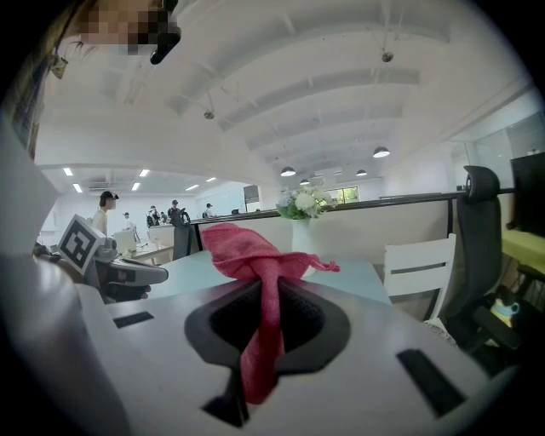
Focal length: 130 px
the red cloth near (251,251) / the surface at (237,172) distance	4.3 m
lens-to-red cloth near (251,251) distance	0.1 m
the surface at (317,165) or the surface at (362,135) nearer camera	the surface at (362,135)
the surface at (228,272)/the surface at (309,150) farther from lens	the surface at (309,150)
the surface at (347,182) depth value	4.9 m
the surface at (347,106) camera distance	2.3 m
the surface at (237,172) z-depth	4.0 m
